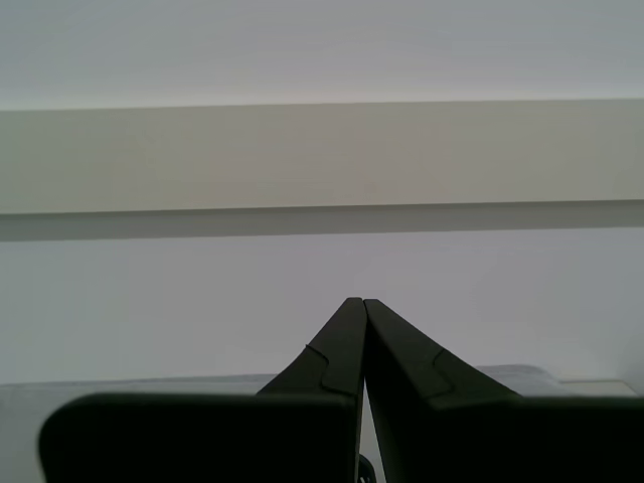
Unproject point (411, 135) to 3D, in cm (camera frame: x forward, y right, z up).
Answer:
(43.3, 9.1, 12.0)

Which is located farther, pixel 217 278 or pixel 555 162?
pixel 217 278

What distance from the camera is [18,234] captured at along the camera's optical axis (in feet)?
1.685

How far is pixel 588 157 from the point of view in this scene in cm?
44.5

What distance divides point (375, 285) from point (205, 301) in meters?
0.240

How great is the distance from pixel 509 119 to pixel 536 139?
4.1cm

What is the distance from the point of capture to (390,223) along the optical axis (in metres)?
0.516

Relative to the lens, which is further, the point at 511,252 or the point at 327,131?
the point at 511,252

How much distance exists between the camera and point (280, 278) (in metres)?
0.540

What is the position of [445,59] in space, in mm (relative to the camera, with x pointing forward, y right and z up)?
(439, 132, 208)

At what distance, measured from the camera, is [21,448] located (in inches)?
19.40

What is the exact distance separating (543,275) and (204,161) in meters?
0.471

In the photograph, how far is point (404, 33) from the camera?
43.0 cm

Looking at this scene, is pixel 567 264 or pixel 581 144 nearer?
pixel 581 144

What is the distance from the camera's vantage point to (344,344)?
0.248 feet

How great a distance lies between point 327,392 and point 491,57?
48.3cm

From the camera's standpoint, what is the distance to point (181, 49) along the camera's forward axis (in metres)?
0.432

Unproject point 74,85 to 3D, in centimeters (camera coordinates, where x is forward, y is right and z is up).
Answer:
(44.1, -28.9, 18.1)

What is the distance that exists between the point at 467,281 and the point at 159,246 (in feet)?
1.387

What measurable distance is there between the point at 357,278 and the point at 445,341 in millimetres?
168

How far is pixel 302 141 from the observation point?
1.418ft
